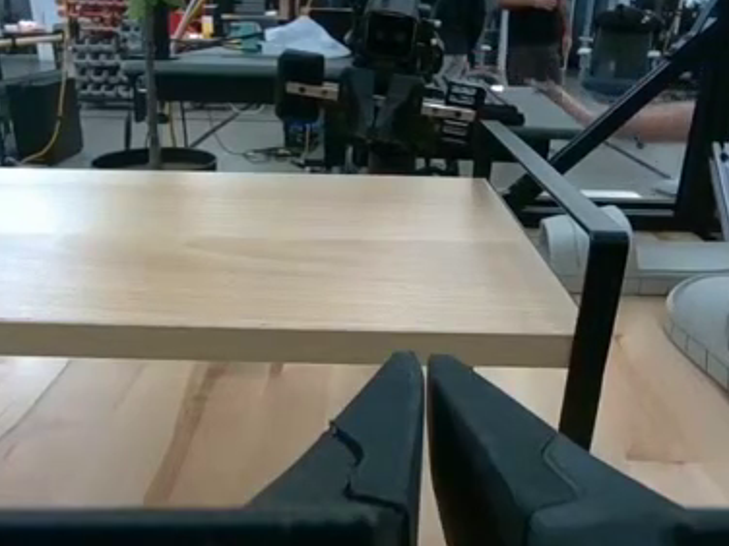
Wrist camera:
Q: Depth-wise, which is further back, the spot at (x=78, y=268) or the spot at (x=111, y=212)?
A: spot at (x=111, y=212)
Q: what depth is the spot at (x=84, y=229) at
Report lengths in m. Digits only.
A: 0.286
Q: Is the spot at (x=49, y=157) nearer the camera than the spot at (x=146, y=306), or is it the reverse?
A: spot at (x=146, y=306)
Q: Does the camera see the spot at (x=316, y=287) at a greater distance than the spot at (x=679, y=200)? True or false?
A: False.
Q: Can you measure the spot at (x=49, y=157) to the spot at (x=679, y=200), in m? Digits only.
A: 3.426
